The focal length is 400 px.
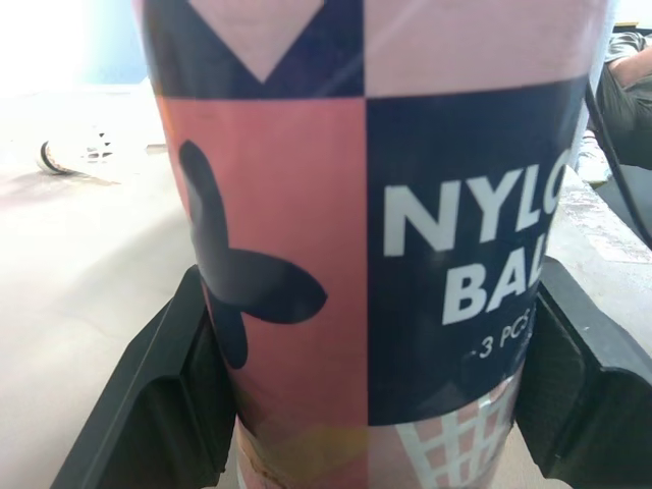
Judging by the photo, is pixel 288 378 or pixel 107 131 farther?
pixel 107 131

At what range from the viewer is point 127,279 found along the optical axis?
0.561ft

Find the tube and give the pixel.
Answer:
[372,233]

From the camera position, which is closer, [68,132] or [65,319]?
[65,319]

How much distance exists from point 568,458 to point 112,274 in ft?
0.573

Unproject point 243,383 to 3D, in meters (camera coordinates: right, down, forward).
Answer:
(-0.013, 0.022, 0.061)

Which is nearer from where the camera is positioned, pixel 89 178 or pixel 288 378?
pixel 288 378

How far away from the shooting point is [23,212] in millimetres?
240

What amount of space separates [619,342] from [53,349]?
0.156 m

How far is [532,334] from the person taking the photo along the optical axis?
0.218 ft

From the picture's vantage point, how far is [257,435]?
0.215 feet

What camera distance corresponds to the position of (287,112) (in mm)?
44

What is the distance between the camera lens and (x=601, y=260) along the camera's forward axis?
0.570ft

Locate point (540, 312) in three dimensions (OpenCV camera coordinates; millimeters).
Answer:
(34, 11, 65)

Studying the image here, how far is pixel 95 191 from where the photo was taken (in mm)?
266

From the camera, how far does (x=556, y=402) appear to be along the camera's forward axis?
0.202 ft
